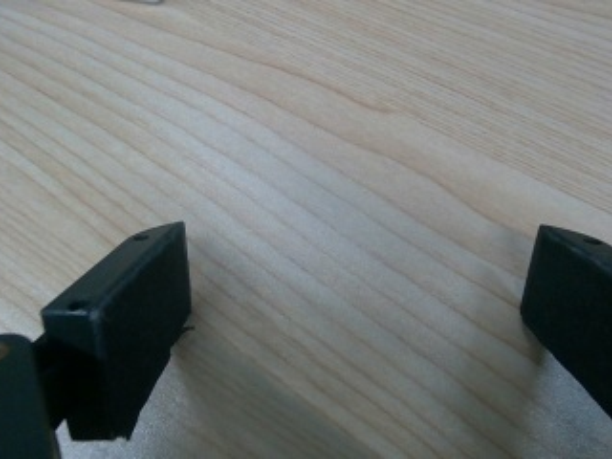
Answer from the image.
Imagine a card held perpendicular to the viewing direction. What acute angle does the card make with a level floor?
27°

